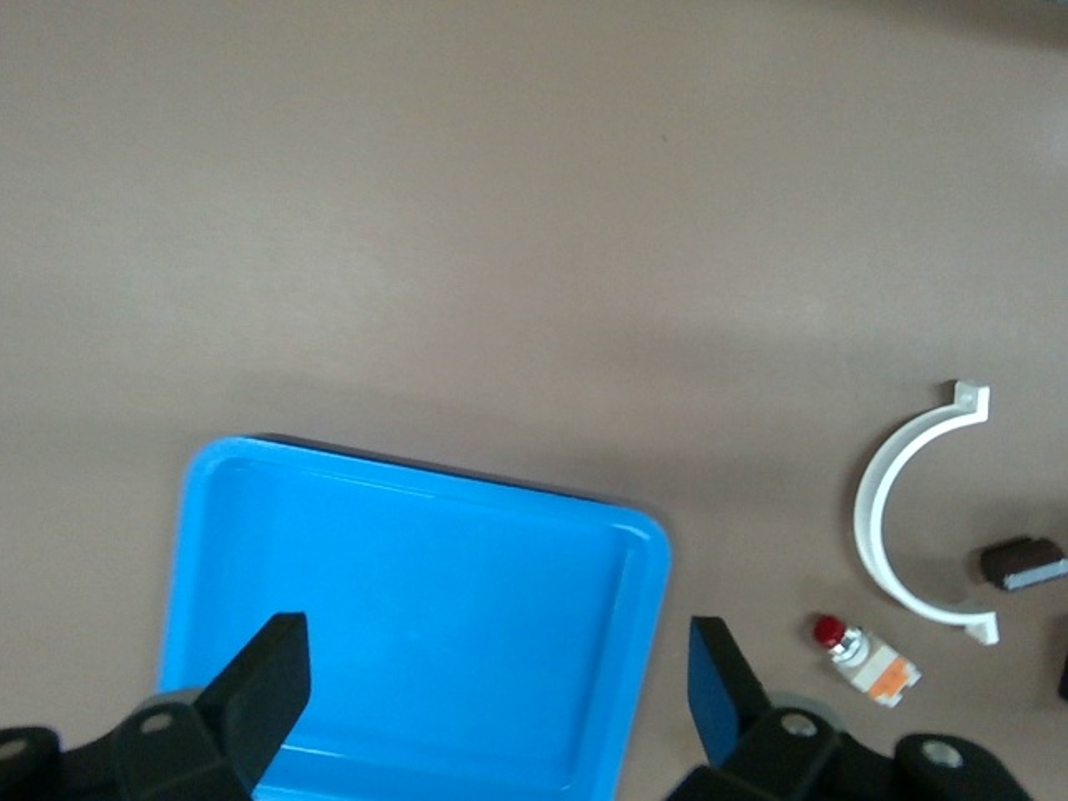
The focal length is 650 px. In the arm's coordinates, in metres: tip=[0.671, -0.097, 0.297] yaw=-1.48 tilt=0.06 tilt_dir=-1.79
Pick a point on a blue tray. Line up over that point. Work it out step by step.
Blue tray: at (416, 618)
Going straight down, the gripper lands at: (502, 451)
Error right in the image: about -0.065 m
Error up in the image: about -0.123 m
Image right, in the arm's axes = (cos(yaw), sin(yaw)) = (cos(-1.48), sin(-1.48)) = (0.091, -0.996)
Image up, in the arm's axes = (-sin(yaw), cos(yaw)) = (0.996, 0.091)
Move = error right * image right + error up * image up = -0.065 * (0.091, -0.996) + (-0.123) * (0.996, 0.091) = (-0.128, 0.054) m
Target = tip + move = (0.671, -0.097) + (-0.128, 0.054) = (0.543, -0.043) m
Length of the move = sqrt((-0.128)^2 + 0.054^2) = 0.139 m
Lined up to begin with (within 0.02 m)? 0.139 >= 0.02, so no
